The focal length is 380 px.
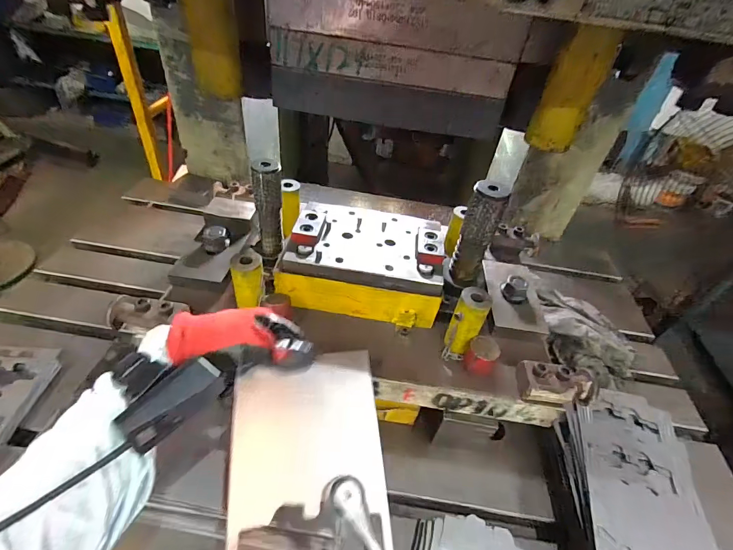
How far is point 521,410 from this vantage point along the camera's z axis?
499mm

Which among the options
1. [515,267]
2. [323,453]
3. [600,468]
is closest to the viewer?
[323,453]

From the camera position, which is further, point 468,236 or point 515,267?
point 515,267

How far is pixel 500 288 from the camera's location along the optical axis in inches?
23.66

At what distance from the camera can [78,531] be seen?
24.1 cm

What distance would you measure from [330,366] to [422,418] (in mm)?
293

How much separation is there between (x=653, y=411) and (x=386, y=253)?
477 millimetres

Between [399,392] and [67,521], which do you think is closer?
[67,521]

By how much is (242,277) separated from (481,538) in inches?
17.04

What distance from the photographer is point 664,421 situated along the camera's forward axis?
56.4 centimetres

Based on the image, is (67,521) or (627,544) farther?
(627,544)

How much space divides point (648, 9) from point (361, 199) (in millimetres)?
1260

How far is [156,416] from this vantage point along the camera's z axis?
25.9 cm

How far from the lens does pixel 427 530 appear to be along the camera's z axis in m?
0.458

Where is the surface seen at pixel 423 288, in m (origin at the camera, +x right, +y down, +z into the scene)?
(0.078, 0.018, 0.515)

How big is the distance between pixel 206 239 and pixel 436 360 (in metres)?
0.393

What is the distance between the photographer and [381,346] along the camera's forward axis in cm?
52.3

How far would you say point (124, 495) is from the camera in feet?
0.902

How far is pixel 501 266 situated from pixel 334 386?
0.419 meters

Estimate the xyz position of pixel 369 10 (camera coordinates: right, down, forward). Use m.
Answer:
(0.002, -0.220, 0.312)

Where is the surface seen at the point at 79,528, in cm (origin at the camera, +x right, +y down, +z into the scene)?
(-18.5, 16.3, 24.1)

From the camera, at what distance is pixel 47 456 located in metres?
0.253

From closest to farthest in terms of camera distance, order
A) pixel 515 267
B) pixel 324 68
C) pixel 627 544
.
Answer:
pixel 324 68 < pixel 627 544 < pixel 515 267
